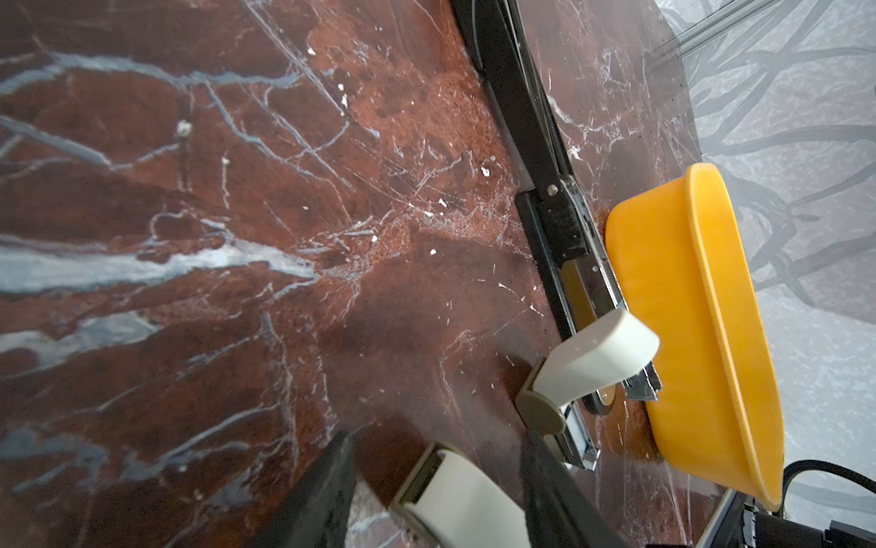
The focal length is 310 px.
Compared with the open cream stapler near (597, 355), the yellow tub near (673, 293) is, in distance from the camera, farther.
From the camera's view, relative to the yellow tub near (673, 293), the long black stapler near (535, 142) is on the left.
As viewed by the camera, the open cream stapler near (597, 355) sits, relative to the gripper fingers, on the right.
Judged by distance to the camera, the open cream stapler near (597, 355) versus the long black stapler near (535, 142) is closer.
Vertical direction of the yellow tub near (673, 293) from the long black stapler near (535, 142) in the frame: down
